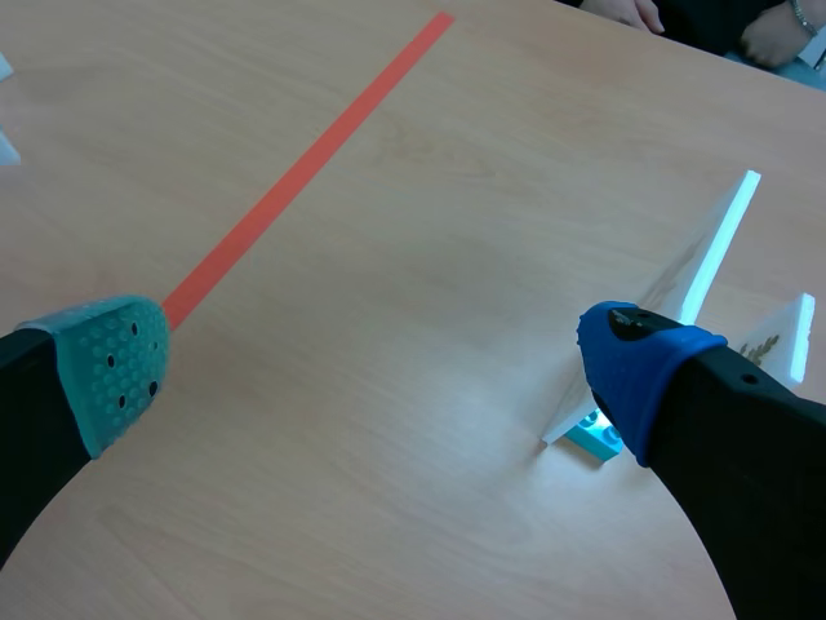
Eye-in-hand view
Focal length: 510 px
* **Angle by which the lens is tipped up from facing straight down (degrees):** 30°
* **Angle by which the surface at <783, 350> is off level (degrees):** 81°
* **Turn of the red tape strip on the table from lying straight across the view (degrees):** 62°
